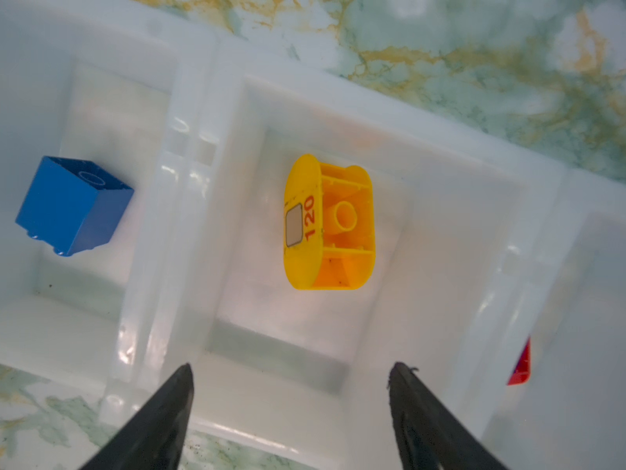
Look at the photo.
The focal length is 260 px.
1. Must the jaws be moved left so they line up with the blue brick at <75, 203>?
yes
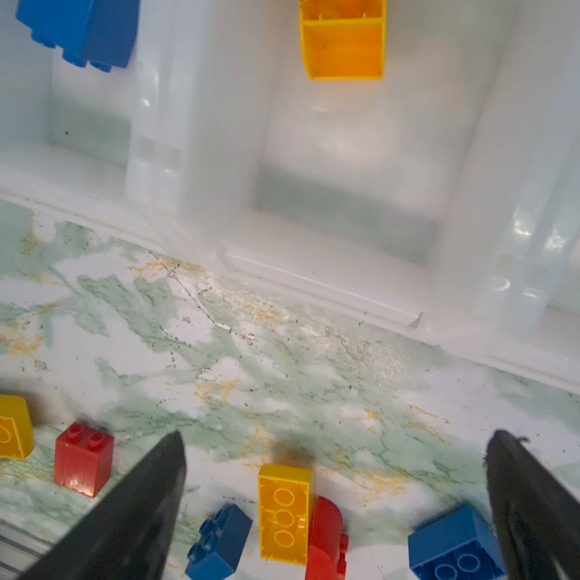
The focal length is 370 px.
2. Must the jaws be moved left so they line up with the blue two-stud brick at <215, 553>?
yes
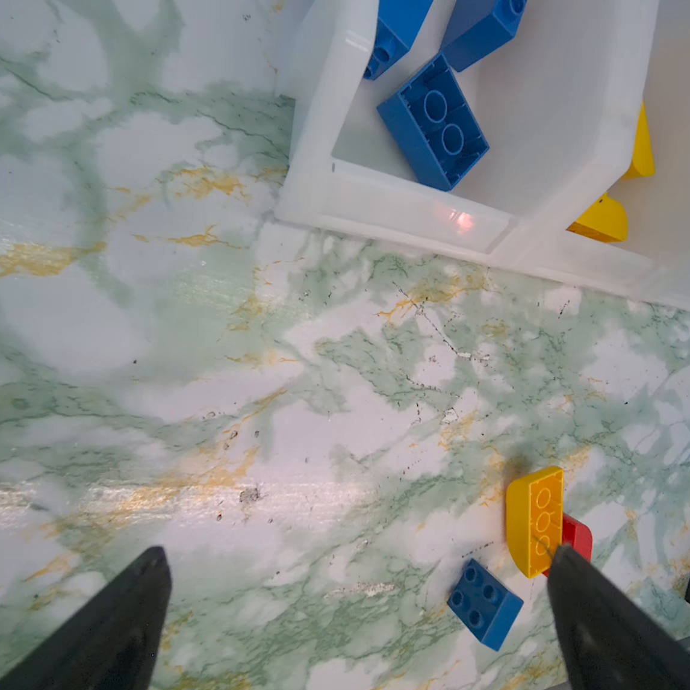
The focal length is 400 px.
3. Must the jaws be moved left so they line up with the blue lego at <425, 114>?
no
